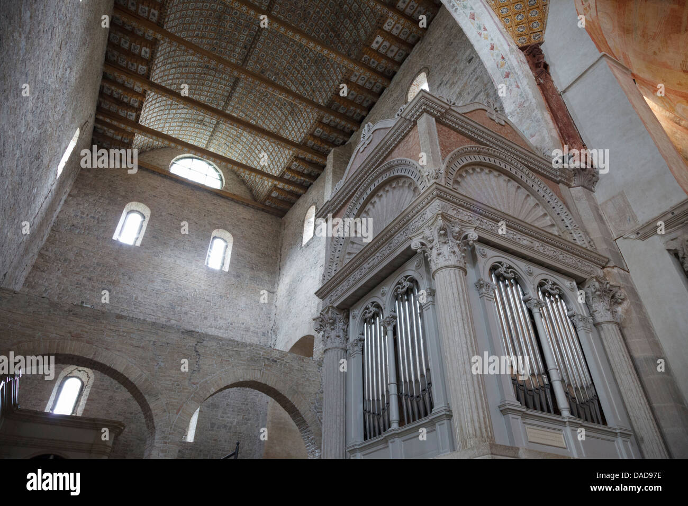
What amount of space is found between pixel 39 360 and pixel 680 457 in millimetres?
9218

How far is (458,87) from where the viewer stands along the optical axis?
1135 centimetres

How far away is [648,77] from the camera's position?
347 inches

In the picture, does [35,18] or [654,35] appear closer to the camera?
[35,18]

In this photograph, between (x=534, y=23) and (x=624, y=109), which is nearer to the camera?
(x=624, y=109)

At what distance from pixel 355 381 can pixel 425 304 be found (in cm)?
144

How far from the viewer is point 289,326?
15.5 m

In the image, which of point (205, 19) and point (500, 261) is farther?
point (205, 19)

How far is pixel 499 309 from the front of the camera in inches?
182

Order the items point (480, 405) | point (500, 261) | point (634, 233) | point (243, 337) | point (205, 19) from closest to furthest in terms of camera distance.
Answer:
point (480, 405)
point (500, 261)
point (634, 233)
point (205, 19)
point (243, 337)

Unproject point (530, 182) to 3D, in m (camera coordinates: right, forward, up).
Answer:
(2.54, 6.23, 0.96)

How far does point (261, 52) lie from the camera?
48.3 feet

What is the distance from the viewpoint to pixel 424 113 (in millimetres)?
5656

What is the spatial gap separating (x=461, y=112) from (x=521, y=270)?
8.07 ft

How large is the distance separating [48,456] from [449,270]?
392 inches

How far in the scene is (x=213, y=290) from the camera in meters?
16.6

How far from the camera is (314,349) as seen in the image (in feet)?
43.2

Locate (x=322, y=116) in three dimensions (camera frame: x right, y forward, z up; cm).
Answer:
(-77, 1606, 479)

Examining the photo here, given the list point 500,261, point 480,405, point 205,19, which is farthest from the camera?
point 205,19

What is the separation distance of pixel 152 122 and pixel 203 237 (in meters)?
4.60

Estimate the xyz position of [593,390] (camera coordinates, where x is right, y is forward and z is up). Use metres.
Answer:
(2.61, 4.79, -1.45)

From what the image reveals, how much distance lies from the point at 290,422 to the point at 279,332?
3.79 metres

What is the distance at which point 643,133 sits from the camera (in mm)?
6402
